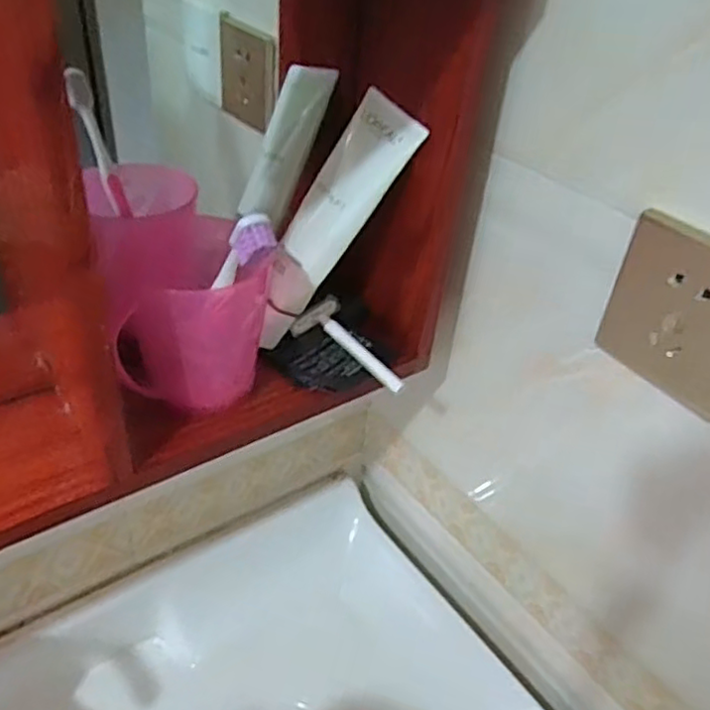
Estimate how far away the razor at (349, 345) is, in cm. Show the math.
Opposite edges: (292, 323), (403, 386)
True span across the line of sight ≈ 9.0 cm
Apparent span = √((403 − 292)² + (386 − 323)²) = 128 px
Focal length ≈ 670 px
Distance from the camera = focal length × true span ÷ apparent span = 670 × 9.0 ÷ 128 = 47.1 cm
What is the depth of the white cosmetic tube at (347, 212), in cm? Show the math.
Opposite edges: (419, 121), (259, 343)
True span across the line of sight ≈ 18.7 cm
Apparent span = √((419 − 259)² + (343 − 121)²) = 274 px
Distance from the camera = focal length × true span ÷ apparent span = 670 × 18.7 ÷ 274 = 45.7 cm
